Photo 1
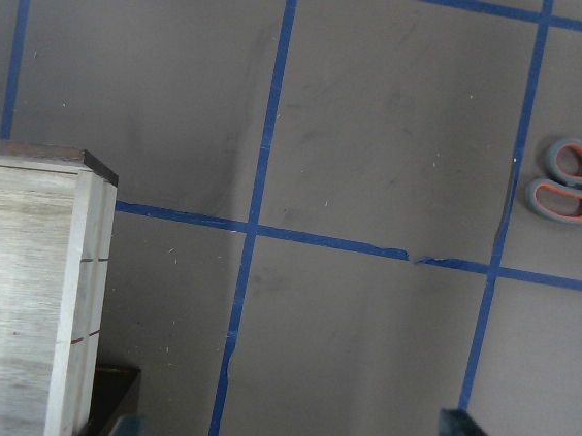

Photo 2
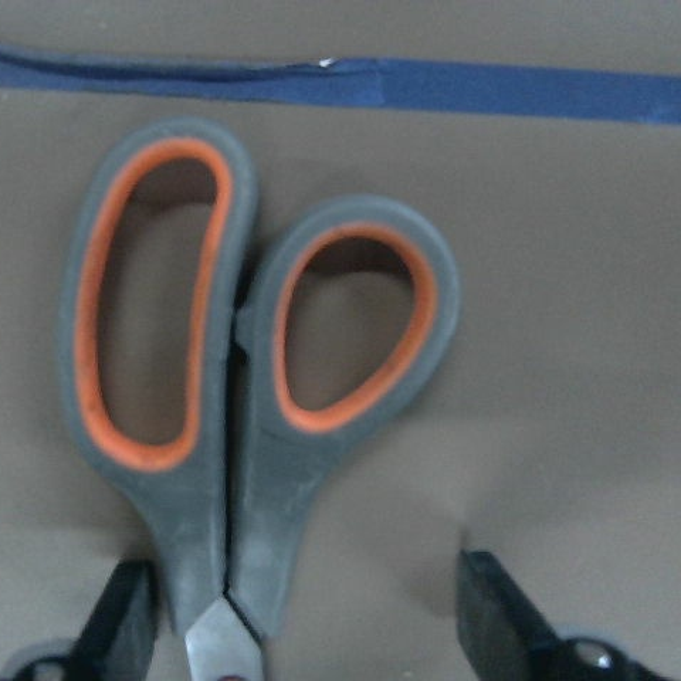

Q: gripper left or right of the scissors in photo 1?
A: Left.
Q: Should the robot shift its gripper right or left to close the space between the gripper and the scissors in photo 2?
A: Left.
